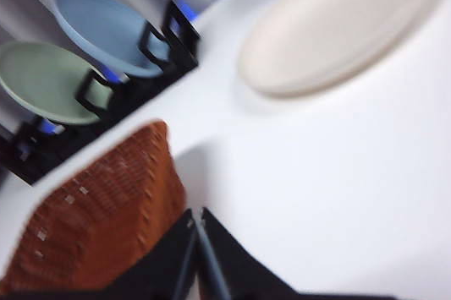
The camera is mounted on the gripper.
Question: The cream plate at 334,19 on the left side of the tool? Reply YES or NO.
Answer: NO

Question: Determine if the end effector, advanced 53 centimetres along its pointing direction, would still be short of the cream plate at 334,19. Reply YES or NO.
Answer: NO

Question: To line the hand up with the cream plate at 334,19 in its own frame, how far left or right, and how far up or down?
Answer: right: 14.7 centimetres; up: 4.9 centimetres

